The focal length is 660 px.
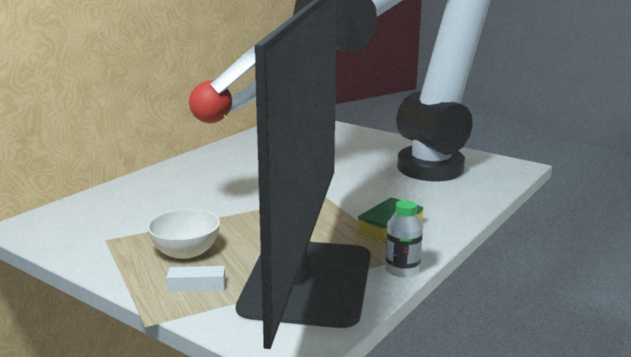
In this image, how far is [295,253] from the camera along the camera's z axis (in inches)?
32.08

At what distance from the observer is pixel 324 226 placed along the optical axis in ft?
3.734

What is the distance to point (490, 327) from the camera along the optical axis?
2.486m

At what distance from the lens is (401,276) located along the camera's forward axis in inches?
38.60

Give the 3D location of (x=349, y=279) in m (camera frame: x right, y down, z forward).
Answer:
(0.050, 0.146, 0.956)

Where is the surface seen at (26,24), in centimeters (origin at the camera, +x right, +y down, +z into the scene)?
(-48.6, -26.0, 111.0)

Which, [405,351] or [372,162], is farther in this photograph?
[405,351]

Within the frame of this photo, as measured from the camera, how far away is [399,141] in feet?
5.146

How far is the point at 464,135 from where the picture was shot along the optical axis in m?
1.332

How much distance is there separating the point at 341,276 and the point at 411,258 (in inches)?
4.22

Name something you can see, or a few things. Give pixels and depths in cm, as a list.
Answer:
- bottle (404, 241): 95.8 cm
- block (196, 279): 93.5 cm
- monitor (300, 181): 81.6 cm
- bowl (183, 229): 108.5 cm

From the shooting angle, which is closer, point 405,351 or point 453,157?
point 453,157

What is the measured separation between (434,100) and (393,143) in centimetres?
25.9

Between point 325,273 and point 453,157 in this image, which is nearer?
point 325,273

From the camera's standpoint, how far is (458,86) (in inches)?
51.32

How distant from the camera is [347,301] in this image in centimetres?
90.0

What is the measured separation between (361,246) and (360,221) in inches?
2.51

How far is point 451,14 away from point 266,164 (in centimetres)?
78.6
